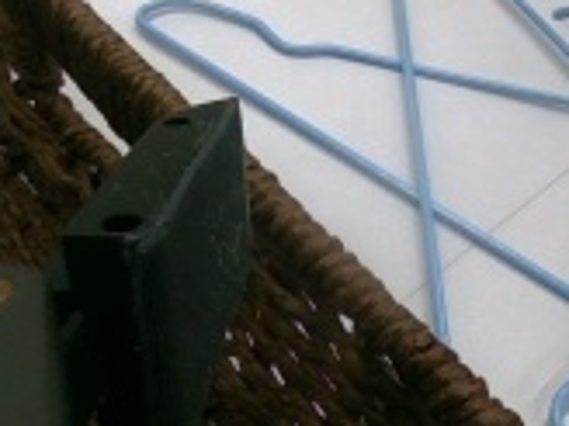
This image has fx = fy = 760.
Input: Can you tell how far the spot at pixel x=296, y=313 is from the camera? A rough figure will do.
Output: 16 centimeters
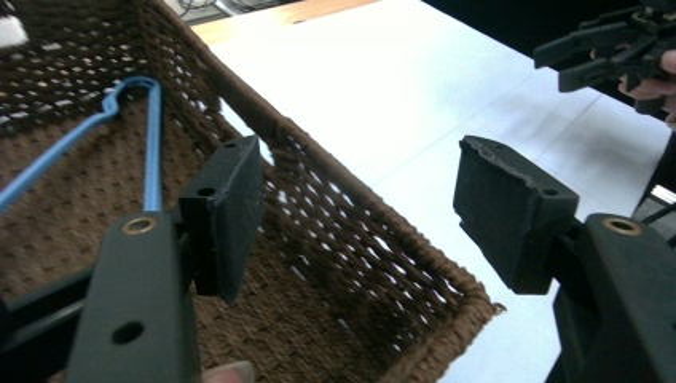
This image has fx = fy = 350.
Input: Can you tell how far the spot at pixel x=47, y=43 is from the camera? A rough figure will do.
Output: 29 centimeters
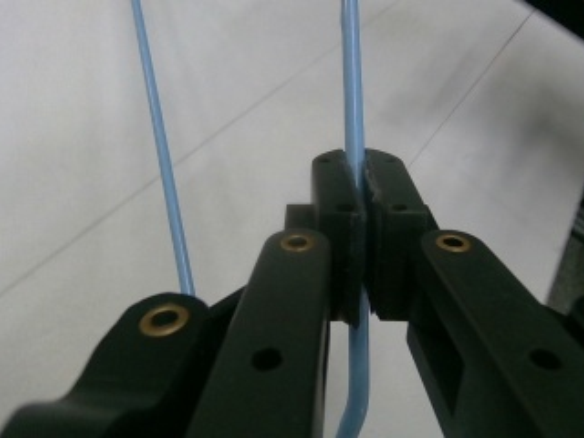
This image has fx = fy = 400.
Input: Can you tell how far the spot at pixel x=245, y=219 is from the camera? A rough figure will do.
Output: 20 centimeters
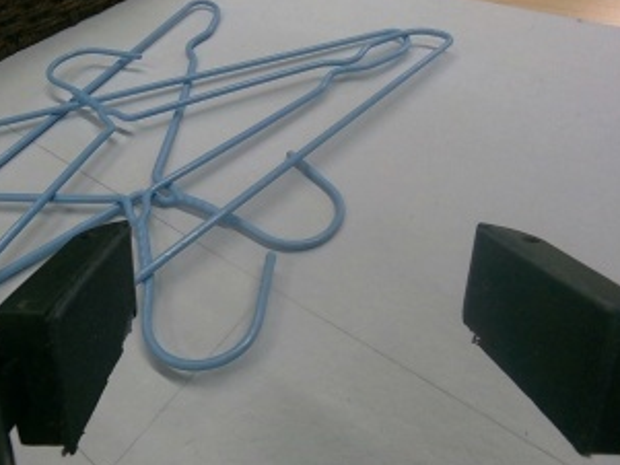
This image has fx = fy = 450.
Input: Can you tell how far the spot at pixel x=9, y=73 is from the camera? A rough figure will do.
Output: 30 centimeters
